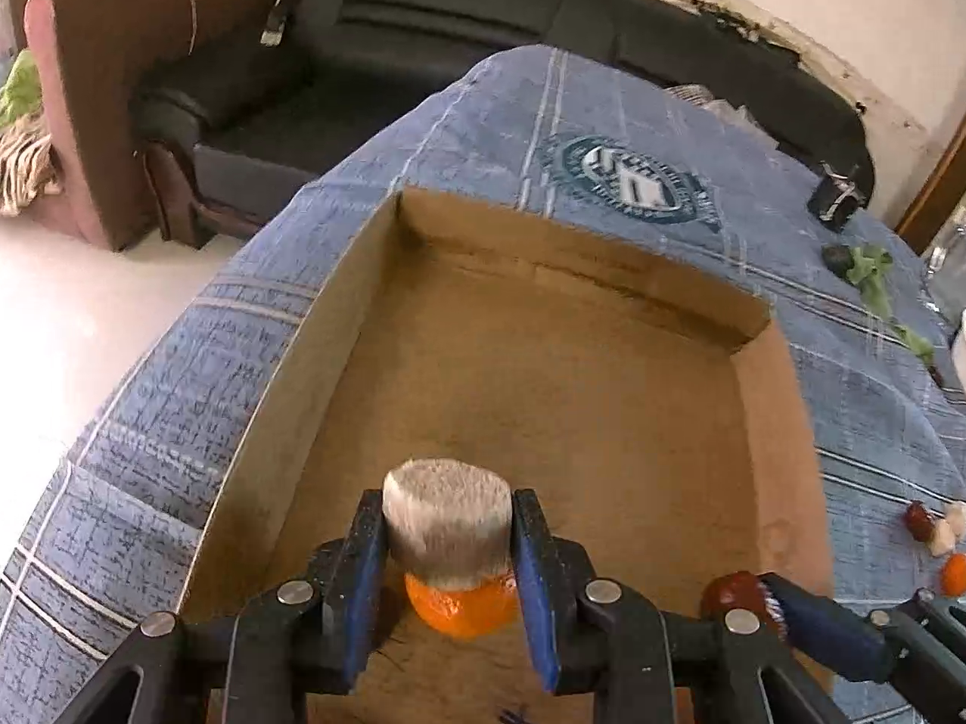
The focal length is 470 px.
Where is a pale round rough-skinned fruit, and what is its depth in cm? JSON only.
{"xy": [445, 519], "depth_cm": 9.9}
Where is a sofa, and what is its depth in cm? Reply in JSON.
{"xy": [452, 31], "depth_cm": 101.3}
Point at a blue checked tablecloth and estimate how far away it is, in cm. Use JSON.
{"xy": [602, 122], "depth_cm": 37.3}
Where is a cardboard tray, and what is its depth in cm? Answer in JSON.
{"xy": [572, 265], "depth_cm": 21.1}
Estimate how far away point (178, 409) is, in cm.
15.3
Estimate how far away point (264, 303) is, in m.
0.188
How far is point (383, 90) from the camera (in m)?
1.120
